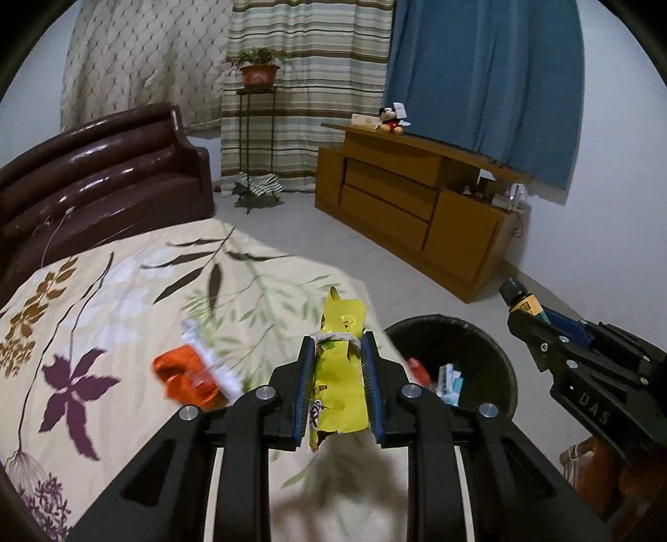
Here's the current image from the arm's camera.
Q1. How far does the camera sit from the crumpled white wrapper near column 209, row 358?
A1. About 17.1 centimeters.

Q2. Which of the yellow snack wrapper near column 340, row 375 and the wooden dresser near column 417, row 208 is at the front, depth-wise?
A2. The yellow snack wrapper.

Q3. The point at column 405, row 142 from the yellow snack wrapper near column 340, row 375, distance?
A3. About 124.4 centimeters.

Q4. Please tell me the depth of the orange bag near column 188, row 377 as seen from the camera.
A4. About 14.4 centimeters.

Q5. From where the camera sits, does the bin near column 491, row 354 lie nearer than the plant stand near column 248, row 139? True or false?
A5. True.

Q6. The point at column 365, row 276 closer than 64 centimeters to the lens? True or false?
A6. False.

